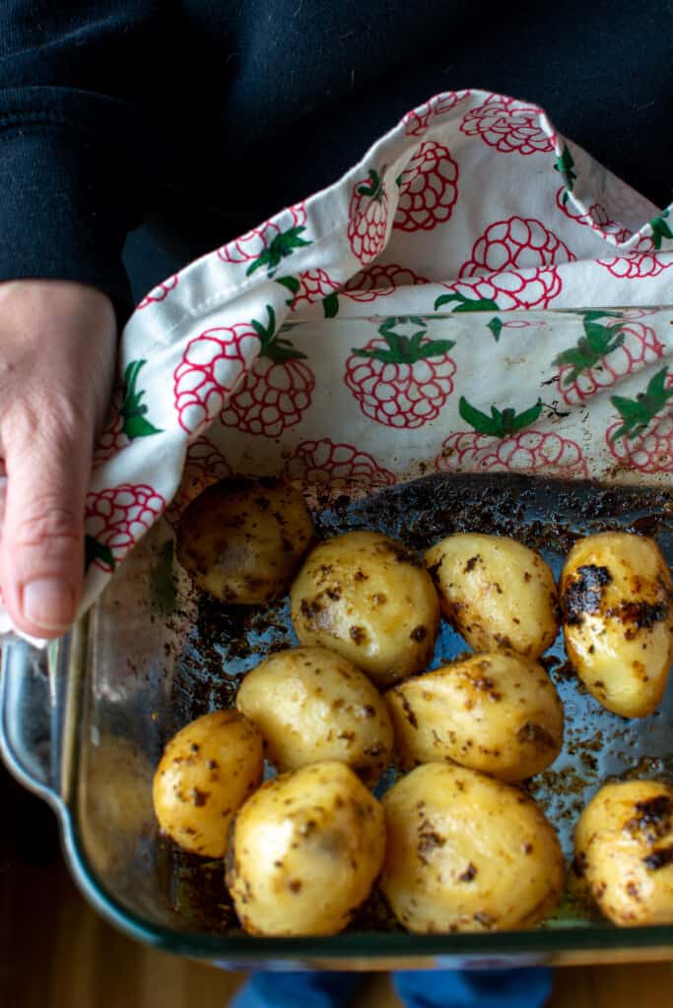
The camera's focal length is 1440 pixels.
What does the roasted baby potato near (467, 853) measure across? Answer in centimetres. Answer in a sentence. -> For the roasted baby potato near (467, 853), the width is 4.9 centimetres.
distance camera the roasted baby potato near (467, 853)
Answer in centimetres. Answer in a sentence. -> The range from the camera to the roasted baby potato near (467, 853) is 41.8 centimetres.
